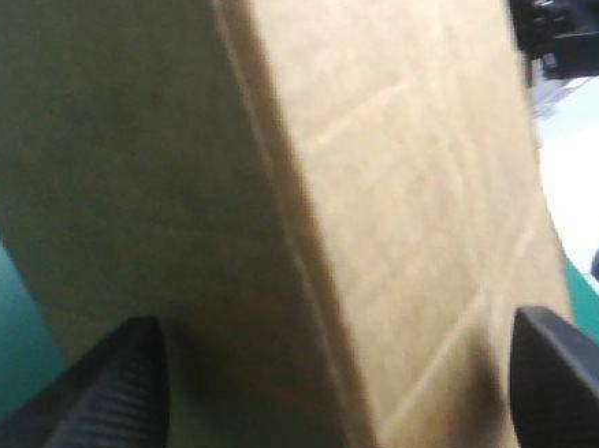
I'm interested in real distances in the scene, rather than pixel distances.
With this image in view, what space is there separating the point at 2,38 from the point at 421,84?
72 mm

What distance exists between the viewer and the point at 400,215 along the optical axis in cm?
10.8

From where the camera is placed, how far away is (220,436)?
12.4cm

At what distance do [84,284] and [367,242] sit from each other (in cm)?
6.4

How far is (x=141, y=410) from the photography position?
10.8 cm

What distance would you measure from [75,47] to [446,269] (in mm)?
71

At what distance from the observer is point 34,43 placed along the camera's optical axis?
11.0 cm

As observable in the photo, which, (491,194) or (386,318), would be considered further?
(491,194)

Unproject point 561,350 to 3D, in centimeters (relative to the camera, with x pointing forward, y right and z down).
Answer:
(9.7, 3.7, 1.8)

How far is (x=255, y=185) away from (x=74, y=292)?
0.217 feet

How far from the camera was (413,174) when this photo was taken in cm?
11.3

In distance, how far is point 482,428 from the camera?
5.00 inches

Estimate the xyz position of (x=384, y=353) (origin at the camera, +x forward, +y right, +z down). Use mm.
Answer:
(101, 13, 19)

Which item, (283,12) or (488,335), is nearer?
(283,12)

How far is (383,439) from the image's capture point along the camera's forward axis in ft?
0.326

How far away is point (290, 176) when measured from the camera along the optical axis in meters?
0.087

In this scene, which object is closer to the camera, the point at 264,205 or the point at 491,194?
the point at 264,205

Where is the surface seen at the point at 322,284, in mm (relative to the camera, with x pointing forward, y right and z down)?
(91, 3, 8)

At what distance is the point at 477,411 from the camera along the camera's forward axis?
126 millimetres

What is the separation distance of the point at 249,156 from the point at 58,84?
0.137 feet

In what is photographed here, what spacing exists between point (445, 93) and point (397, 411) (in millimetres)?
60
